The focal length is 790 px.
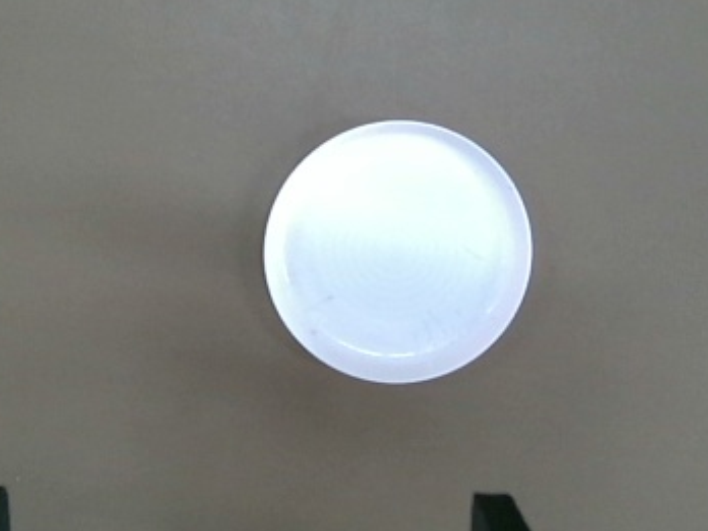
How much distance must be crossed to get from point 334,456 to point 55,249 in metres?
0.257

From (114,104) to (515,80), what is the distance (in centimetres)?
28.0

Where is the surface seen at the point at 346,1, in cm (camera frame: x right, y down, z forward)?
(-0.5, -18.1, 53.1)

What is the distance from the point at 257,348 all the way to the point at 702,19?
1.267 feet

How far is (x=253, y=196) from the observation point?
556mm

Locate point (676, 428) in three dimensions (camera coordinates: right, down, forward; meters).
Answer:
(0.236, 0.119, 0.602)

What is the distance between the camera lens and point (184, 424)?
1.933 feet

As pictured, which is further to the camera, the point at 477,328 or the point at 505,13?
the point at 477,328

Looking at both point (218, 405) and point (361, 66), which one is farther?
point (218, 405)

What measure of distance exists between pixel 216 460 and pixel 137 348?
0.342 feet

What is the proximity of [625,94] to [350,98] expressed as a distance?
190 mm

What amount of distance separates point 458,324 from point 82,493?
0.313 m

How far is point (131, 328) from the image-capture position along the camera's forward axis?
573 millimetres

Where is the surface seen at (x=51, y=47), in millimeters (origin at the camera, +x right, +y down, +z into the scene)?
(-211, -152, 530)

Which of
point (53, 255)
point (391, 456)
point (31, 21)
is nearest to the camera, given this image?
point (31, 21)

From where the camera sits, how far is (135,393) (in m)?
0.583

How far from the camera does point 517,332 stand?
0.583m

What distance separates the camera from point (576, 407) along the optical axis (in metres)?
0.596

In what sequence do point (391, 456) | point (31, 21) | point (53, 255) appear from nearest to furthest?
point (31, 21), point (53, 255), point (391, 456)

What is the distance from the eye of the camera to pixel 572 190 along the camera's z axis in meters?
0.563

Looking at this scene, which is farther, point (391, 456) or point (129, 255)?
point (391, 456)

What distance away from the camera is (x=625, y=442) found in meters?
0.603

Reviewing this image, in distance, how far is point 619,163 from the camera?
0.561 metres
